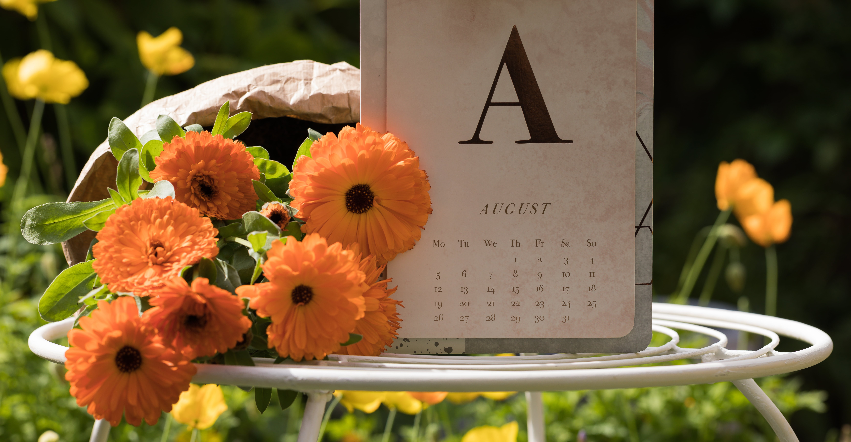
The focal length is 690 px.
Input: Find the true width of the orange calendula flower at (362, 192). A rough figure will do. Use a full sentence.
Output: The width across the orange calendula flower at (362, 192) works out to 7 cm.
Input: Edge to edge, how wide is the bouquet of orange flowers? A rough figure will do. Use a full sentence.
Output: The real width of the bouquet of orange flowers is roughly 18 cm.
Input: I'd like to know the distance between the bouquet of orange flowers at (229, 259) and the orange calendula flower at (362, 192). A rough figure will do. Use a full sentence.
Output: Measured in 3D, the distance from the bouquet of orange flowers at (229, 259) to the orange calendula flower at (362, 192) is 7 cm.
